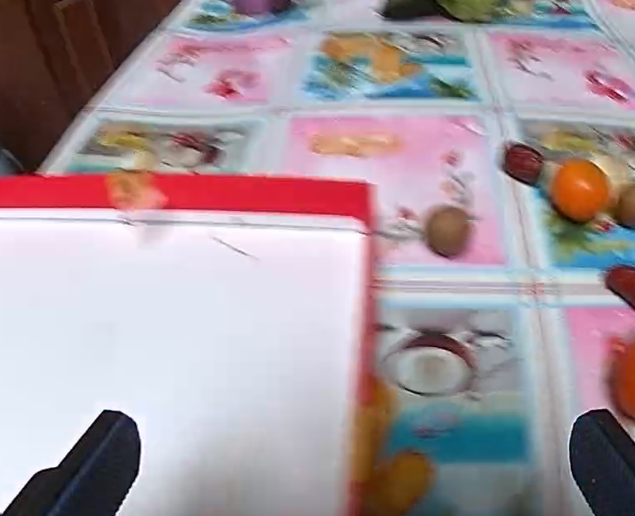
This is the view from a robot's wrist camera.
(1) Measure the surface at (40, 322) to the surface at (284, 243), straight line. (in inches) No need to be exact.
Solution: It comes to 5 inches.
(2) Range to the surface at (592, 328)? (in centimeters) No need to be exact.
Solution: The surface at (592, 328) sits about 19 centimeters away.
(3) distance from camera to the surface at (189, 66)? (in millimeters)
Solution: It's about 407 millimeters away.
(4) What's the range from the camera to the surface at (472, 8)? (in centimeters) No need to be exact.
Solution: Its depth is about 40 centimeters.
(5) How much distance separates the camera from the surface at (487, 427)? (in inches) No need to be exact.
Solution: That's 7 inches.
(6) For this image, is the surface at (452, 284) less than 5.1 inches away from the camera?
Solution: nope
